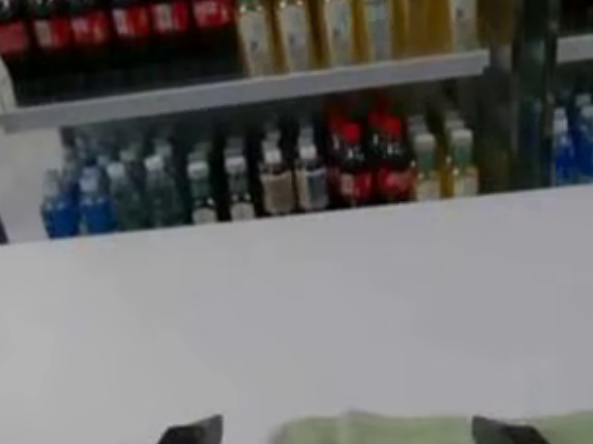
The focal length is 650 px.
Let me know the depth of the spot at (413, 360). 26.6 centimetres from the camera.
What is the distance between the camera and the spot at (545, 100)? It's 108.5 centimetres away.
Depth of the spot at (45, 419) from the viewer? 26.1 centimetres.
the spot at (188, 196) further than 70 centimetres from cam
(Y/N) Y
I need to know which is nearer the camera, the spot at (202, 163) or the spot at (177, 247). The spot at (177, 247) is closer to the camera.
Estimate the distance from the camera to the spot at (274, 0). Around 115.7 centimetres.
